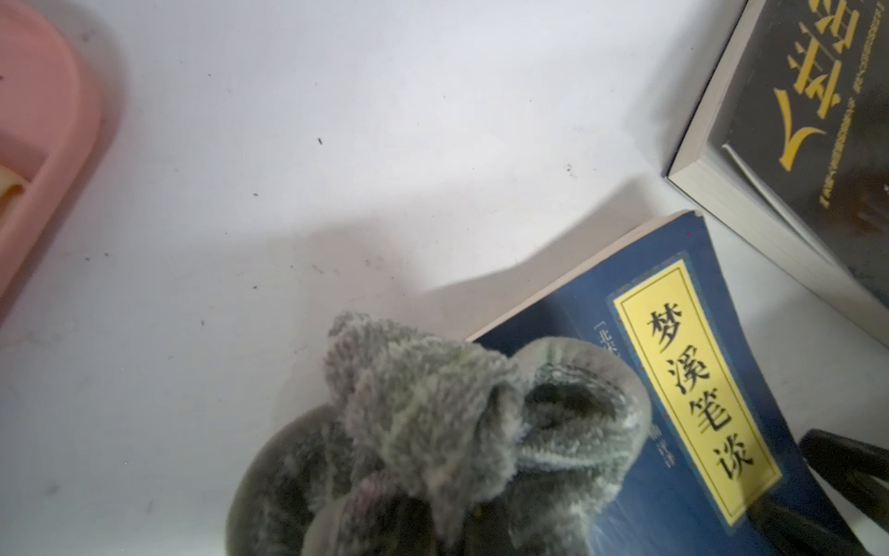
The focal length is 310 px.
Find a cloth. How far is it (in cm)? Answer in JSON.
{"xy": [457, 423], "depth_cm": 6.7}
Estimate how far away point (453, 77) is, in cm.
12.9
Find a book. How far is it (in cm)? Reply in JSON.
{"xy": [673, 384], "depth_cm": 11.8}
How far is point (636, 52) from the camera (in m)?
0.146
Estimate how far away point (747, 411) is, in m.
0.125
